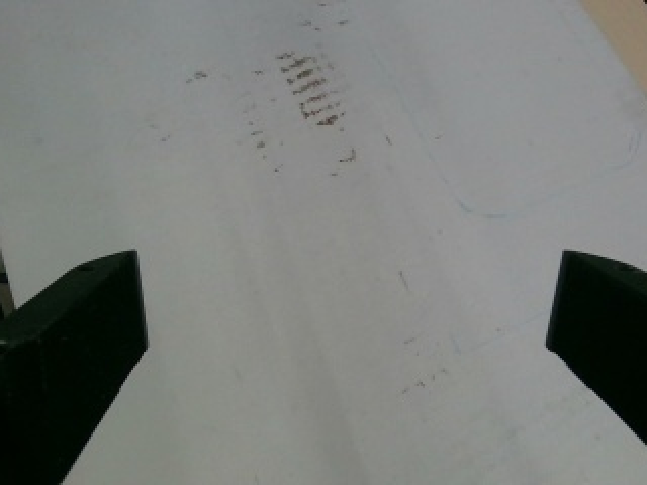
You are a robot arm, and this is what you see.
Does the camera see the point at (61, 89) at a greater distance than the point at (136, 344)? Return JSON. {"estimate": true}
From this vantage point, how far off is the point at (142, 77) in centimetres? Return JSON. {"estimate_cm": 32.3}
Looking at this photo, what's the depth of the point at (245, 399) in centimetres? Return JSON. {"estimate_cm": 26.8}
I need to know: is the point at (423, 372) over 50cm from the camera? Return JSON. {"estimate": false}
